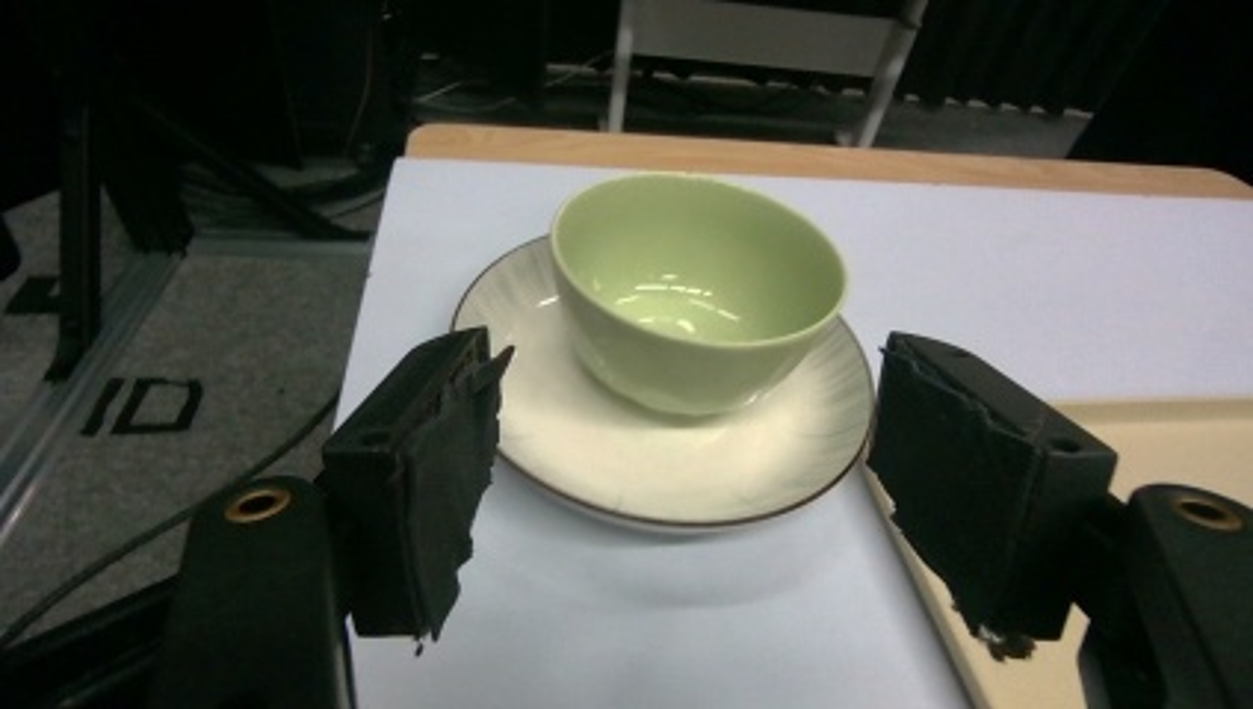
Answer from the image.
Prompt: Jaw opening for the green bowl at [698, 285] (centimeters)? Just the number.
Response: 11.3

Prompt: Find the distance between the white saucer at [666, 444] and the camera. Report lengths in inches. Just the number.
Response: 10.5

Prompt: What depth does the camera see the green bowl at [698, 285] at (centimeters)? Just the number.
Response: 32.0

